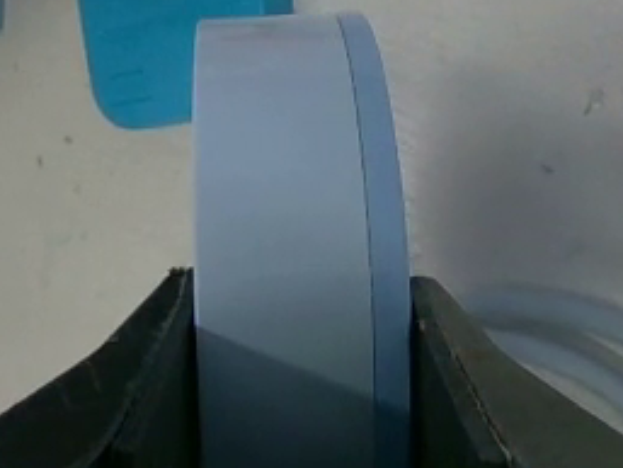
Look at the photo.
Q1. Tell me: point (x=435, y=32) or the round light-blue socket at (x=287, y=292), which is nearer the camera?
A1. It looks like the round light-blue socket at (x=287, y=292) is nearer.

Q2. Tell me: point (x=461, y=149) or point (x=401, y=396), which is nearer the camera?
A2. It looks like point (x=401, y=396) is nearer.

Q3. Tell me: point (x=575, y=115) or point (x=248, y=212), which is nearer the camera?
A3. It looks like point (x=248, y=212) is nearer.

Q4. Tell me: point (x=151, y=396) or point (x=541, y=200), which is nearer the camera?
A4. It looks like point (x=151, y=396) is nearer.

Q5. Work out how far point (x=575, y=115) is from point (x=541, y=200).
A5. I get 0.9 in.

